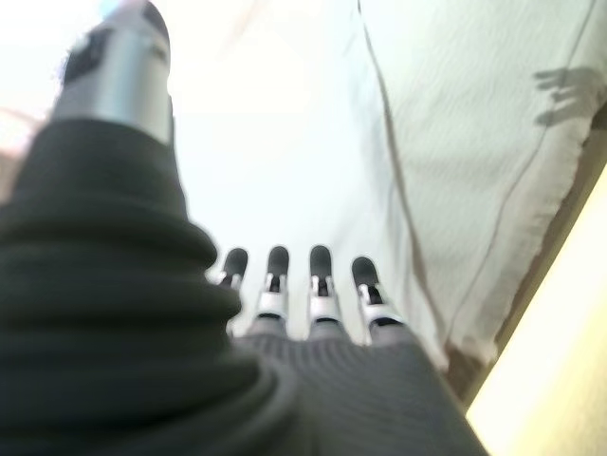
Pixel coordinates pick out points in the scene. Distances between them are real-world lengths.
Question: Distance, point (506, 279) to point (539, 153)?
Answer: Approx. 17.8 cm

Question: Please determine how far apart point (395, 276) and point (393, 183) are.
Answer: Approx. 12.9 cm

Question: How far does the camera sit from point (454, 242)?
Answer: Approx. 40.7 cm

